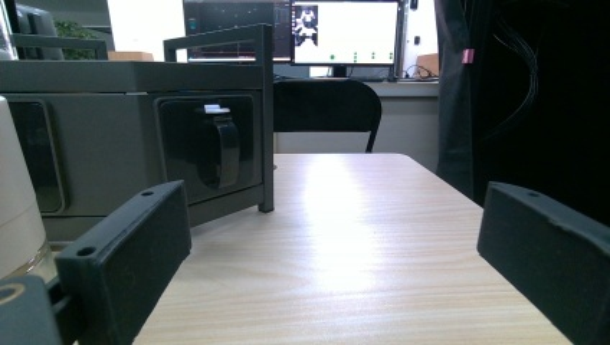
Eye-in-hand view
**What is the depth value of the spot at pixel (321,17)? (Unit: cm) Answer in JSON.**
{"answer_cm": 173.4}

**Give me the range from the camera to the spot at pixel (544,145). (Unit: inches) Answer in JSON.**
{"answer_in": 45.4}

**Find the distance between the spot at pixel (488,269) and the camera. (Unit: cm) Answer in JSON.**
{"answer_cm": 17.2}

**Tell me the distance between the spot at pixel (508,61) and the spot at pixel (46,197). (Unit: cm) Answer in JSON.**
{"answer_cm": 146.0}

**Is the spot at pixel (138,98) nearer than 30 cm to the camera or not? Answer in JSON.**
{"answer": true}

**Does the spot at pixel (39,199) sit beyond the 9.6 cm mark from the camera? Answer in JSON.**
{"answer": true}

